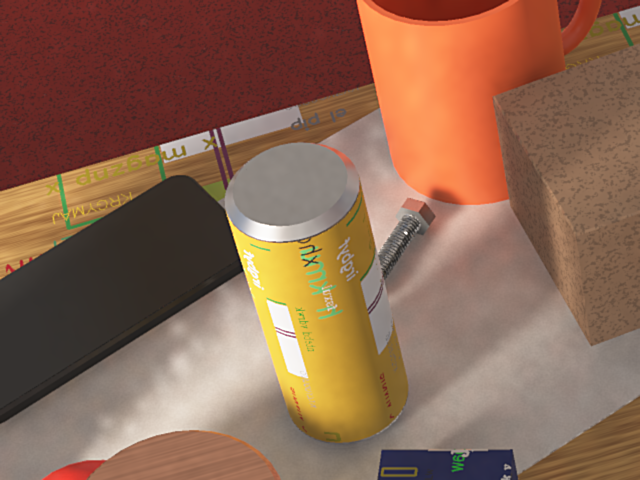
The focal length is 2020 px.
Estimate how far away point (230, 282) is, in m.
0.934
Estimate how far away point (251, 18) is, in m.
2.200
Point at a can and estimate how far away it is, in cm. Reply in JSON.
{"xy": [319, 290], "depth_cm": 78.3}
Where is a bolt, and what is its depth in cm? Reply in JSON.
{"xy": [404, 232], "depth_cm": 92.0}
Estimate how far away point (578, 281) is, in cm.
84.5
